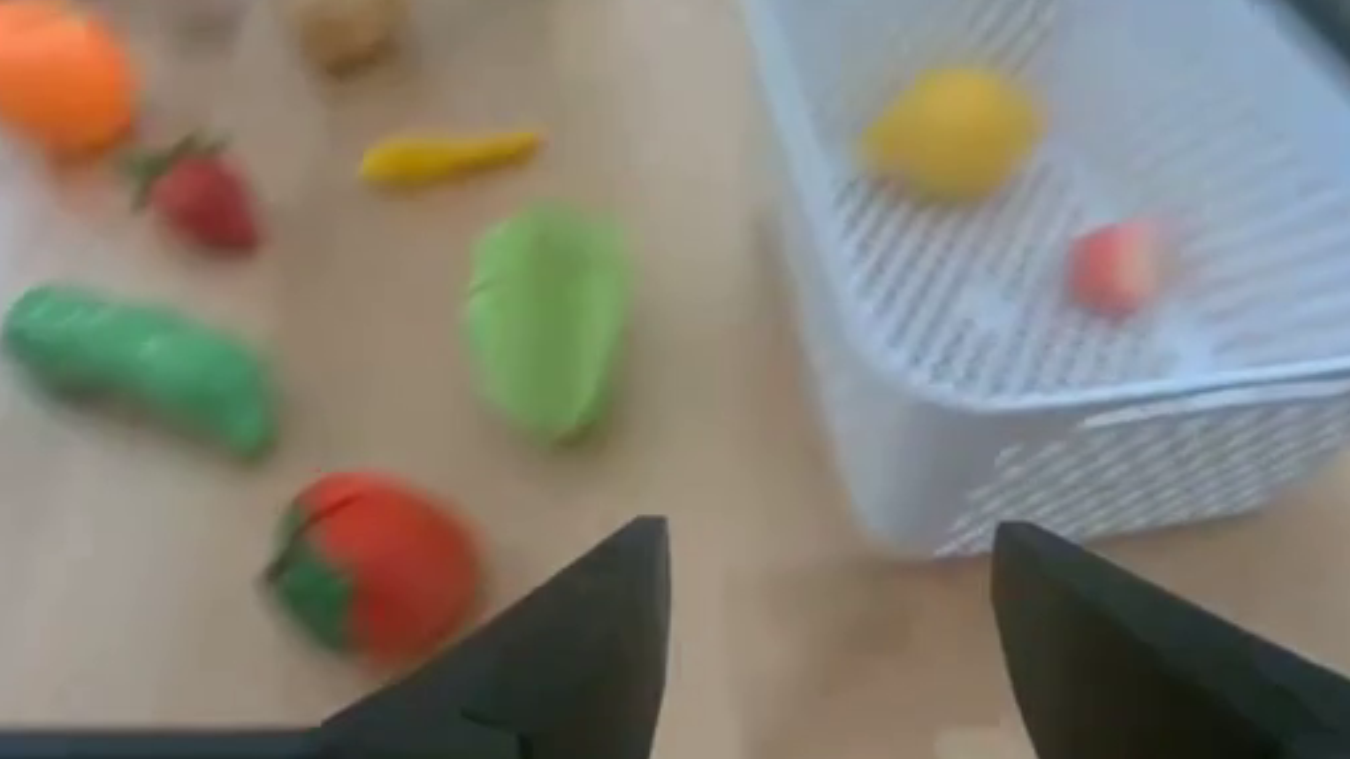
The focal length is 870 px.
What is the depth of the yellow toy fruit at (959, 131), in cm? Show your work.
Actual size ~ 4.8 cm
Edges: (905, 185), (1009, 82)
Size in pixels = sqrt((1009 - 905)**2 + (185 - 82)**2) = 146 px
Depth = focal length * actual size / size in pixels = 870 * 4.8 / 146 = 28.6 cm
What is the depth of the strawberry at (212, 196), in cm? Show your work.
Actual size ~ 2.9 cm
Edges: (163, 218), (246, 182)
Size in pixels = sqrt((246 - 163)**2 + (218 - 182)**2) = 90 px
Depth = focal length * actual size / size in pixels = 870 * 2.9 / 90 = 28.0 cm
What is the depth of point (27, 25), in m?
0.30
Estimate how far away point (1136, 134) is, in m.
0.31
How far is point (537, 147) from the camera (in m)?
0.34
